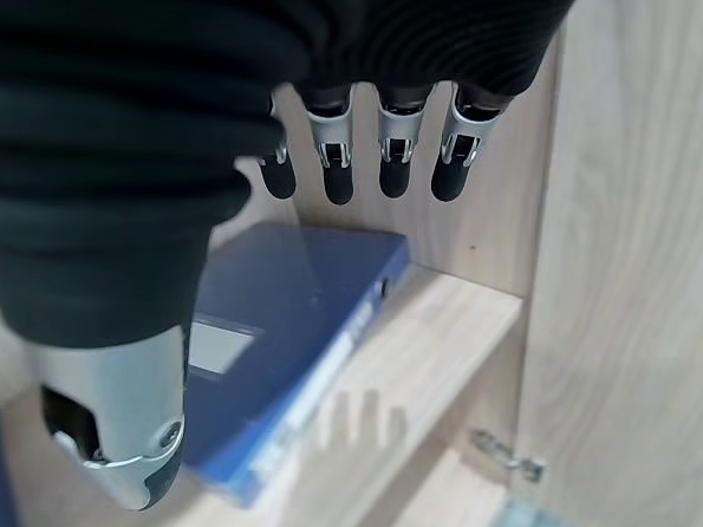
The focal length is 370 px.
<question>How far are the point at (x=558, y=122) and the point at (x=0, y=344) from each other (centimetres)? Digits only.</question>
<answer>53.1</answer>
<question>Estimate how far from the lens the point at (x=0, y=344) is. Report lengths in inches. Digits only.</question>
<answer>13.0</answer>
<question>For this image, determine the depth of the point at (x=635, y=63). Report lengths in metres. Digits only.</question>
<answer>0.251</answer>
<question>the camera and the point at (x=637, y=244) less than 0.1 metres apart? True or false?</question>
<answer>False</answer>
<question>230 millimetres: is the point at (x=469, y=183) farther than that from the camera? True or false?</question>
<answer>True</answer>
